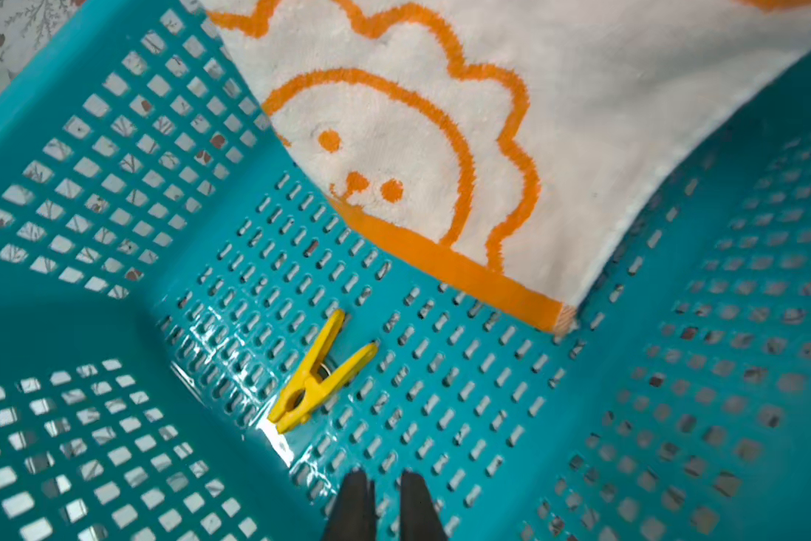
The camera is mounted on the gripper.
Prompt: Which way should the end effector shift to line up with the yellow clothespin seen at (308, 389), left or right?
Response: Left.

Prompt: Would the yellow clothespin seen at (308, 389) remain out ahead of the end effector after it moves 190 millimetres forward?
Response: Nope.

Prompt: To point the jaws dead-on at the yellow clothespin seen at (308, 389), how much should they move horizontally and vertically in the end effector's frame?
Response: Left 36 millimetres, down 78 millimetres.

